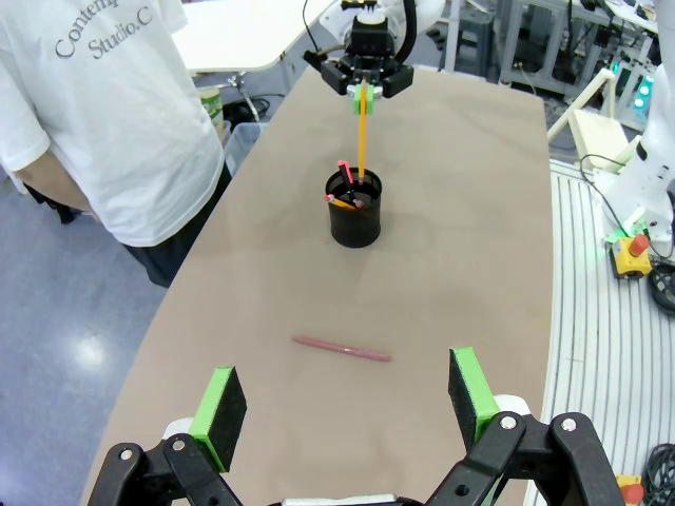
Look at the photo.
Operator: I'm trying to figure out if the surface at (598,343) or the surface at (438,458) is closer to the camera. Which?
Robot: surface at (438,458)
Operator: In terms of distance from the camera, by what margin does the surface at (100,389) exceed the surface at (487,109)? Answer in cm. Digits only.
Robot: 64.7
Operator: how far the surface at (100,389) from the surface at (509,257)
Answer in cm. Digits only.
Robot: 171.5
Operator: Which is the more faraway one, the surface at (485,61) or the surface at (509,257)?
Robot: surface at (485,61)
